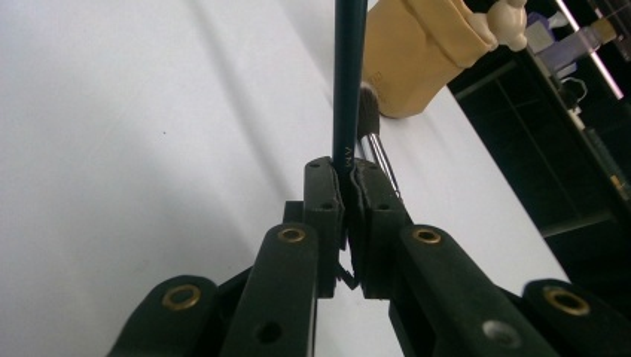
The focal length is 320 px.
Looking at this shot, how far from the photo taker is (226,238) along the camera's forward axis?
0.12 m

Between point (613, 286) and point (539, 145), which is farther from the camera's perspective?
point (613, 286)

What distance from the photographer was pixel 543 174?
145.5 cm

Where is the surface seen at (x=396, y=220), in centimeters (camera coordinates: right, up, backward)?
(1.9, -1.0, -7.4)

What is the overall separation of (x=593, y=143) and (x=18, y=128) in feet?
4.94

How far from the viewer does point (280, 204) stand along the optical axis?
0.14 meters

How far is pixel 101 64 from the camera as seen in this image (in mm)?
113

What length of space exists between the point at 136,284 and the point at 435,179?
0.22m

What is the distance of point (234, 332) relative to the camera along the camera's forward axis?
0.149 feet

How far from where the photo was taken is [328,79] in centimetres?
21.3

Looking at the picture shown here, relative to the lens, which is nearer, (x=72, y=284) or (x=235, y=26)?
(x=72, y=284)

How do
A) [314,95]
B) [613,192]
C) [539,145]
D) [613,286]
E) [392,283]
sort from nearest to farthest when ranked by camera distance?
[392,283]
[314,95]
[613,192]
[539,145]
[613,286]

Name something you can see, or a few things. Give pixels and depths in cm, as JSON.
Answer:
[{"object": "thin brush", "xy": [348, 81], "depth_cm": 7.3}, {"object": "cup", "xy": [417, 52], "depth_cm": 20.3}]

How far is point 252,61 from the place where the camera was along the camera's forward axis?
0.554 feet

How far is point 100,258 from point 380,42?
0.20m

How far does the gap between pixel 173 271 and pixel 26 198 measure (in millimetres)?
42

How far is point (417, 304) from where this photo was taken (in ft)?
0.21

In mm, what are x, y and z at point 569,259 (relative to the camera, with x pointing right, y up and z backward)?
(1302, -417, -1643)
